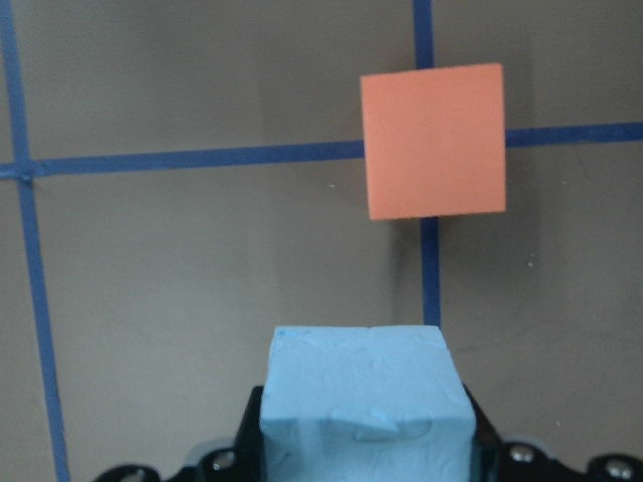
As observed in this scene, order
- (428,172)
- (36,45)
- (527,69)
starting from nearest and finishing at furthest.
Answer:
(428,172)
(527,69)
(36,45)

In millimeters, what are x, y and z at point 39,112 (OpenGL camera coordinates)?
(-168, 76, -276)

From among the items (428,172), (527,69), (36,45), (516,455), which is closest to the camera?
(516,455)

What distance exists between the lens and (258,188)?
270 millimetres

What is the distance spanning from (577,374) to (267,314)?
182mm

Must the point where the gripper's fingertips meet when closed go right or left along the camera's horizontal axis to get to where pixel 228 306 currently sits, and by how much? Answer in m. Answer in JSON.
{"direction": "left", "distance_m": 0.069}

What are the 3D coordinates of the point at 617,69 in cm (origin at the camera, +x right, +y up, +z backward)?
(15.6, 9.1, -24.7)

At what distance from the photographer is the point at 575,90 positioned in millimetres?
250

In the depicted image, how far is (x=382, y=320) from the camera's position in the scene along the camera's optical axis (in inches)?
10.74

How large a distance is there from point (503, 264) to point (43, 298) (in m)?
0.28

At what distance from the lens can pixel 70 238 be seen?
0.928ft

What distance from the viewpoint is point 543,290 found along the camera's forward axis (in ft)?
0.86

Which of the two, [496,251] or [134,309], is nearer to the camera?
[496,251]

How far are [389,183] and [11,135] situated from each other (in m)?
0.23

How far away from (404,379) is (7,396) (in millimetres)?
284

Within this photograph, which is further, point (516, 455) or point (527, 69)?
point (527, 69)

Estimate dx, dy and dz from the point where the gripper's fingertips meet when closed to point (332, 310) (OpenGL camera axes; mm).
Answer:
(-7, 17, -115)

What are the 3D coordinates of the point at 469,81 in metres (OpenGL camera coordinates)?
(0.063, 0.069, -0.201)

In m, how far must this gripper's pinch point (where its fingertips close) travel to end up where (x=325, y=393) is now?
0.03

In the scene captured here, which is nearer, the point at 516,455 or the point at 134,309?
the point at 516,455

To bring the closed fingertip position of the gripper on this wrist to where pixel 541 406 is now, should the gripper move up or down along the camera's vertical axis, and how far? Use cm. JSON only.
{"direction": "down", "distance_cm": 3.8}

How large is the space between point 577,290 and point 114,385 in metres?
0.28

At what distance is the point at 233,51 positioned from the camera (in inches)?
10.31

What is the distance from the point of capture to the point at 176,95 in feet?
0.88

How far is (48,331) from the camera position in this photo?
291mm

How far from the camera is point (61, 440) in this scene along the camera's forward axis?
0.30 meters

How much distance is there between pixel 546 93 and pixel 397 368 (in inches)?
7.29
